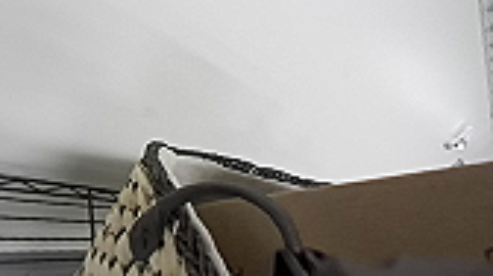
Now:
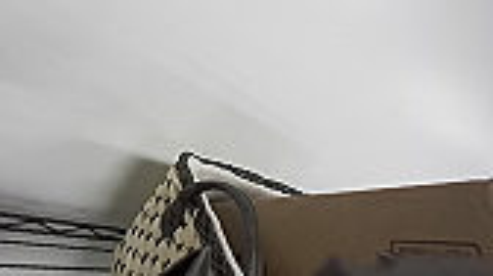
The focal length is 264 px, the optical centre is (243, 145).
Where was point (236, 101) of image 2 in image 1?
[177, 58]
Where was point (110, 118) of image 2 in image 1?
[36, 72]
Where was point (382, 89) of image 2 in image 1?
[333, 51]
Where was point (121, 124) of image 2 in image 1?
[51, 79]
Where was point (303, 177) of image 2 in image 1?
[255, 139]
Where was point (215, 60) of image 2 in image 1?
[150, 12]
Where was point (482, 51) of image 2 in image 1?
[436, 15]
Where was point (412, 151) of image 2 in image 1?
[365, 115]
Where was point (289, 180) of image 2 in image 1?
[240, 141]
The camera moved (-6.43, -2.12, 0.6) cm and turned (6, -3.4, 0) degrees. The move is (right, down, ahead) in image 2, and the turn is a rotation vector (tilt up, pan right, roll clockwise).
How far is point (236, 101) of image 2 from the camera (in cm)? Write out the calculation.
In image 1: (177, 58)
Lens distortion: small
Without the rotation = (177, 58) rotated by (-6, 3.4, 0) degrees = (195, 89)
Shift in x = 195 − 236 = -41 px
Pixels from centre = 195 − 243 = -48 px
Depth = (focal length × move right − pixels from centre × move ahead) ÷ shift = (264 × (-6.43) − (-48) × 0.6) ÷ (-41) = (-1697.52 − (-28.8)) ÷ (-41) = -1668.72 ÷ (-41) = 40.7 cm
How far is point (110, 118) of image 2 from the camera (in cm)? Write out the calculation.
In image 1: (36, 72)
Lens distortion: small
Without the rotation = (36, 72) rotated by (-6, 3.4, 0) degrees = (64, 103)
Shift in x = 64 − 110 = -46 px
Pixels from centre = 64 − 243 = -179 px
Depth = (focal length × move right − pixels from centre × move ahead) ÷ shift = (264 × (-6.43) − (-179) × 0.6) ÷ (-46) = (-1697.52 − (-107.4)) ÷ (-46) = -1590.12 ÷ (-46) = 34.6 cm
